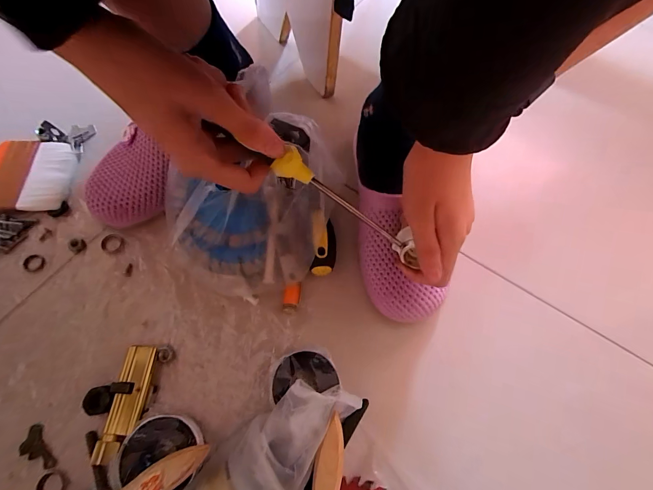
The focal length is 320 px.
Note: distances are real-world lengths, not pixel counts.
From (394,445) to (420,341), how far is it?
0.312 ft

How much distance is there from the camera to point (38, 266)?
1.029ft

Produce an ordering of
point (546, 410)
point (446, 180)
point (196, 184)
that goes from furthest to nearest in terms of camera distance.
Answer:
point (546, 410)
point (196, 184)
point (446, 180)

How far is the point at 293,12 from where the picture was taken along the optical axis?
0.430 metres

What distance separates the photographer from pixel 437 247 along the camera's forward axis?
26.3cm

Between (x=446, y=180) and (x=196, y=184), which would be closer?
(x=446, y=180)

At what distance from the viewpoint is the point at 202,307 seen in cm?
30.7

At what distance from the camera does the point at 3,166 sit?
0.353 metres

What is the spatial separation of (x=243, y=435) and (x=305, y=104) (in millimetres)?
402

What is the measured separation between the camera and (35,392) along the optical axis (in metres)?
0.264

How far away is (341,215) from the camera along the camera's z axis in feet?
1.185

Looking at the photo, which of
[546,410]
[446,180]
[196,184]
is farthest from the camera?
[546,410]

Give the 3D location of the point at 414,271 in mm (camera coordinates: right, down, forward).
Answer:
(78, 24, 287)

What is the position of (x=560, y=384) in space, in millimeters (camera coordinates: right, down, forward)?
(232, 139, 325)

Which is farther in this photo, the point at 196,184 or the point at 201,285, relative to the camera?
the point at 201,285

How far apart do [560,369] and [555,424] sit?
0.173 feet

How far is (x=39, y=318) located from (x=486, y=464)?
1.412ft

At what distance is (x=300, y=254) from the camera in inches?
12.83

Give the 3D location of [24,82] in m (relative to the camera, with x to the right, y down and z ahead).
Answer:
(-0.837, -0.450, 0.856)

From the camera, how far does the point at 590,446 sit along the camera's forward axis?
0.985 feet

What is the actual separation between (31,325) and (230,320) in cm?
18.7

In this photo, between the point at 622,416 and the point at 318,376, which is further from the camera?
the point at 622,416

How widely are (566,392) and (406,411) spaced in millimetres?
167
